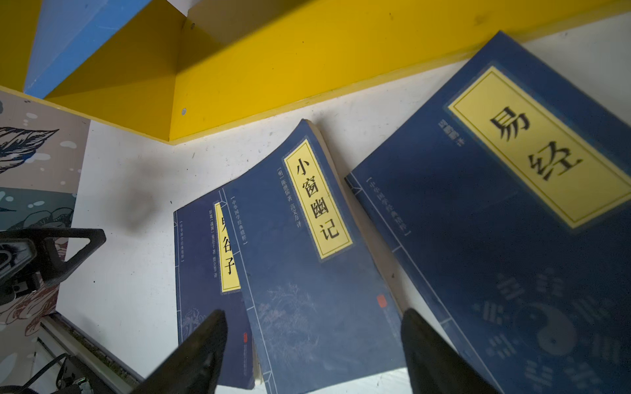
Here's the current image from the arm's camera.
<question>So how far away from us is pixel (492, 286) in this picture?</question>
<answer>Estimated at 0.131m.</answer>
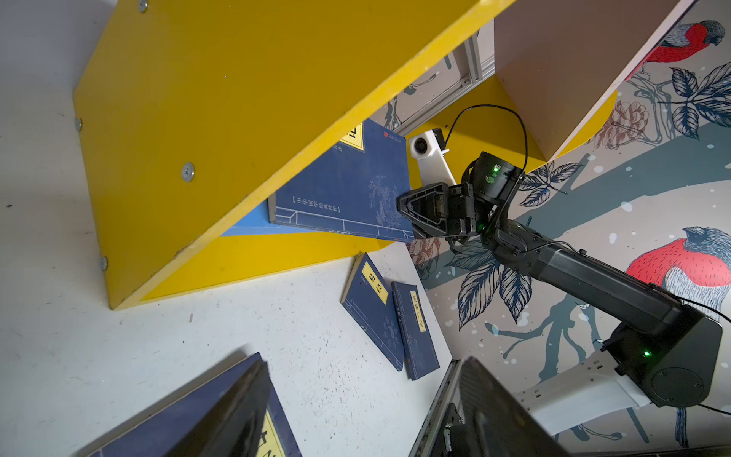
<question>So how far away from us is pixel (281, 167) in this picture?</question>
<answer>Estimated at 0.118m.</answer>
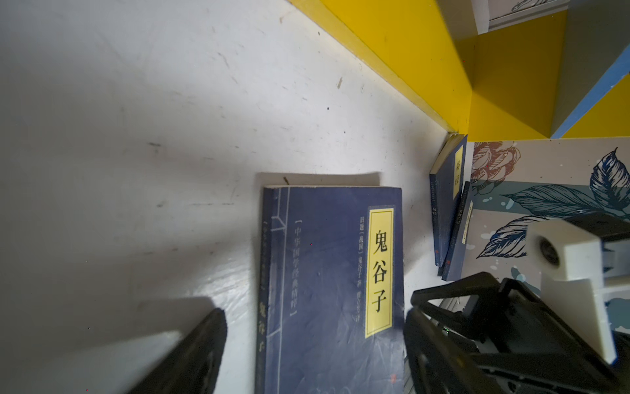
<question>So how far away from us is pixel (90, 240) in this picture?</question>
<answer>Estimated at 0.065m.</answer>
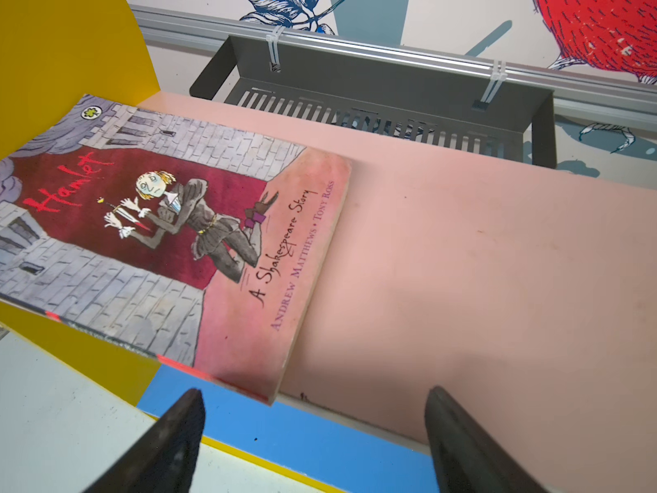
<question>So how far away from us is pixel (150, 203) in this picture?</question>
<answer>Estimated at 0.144m.</answer>
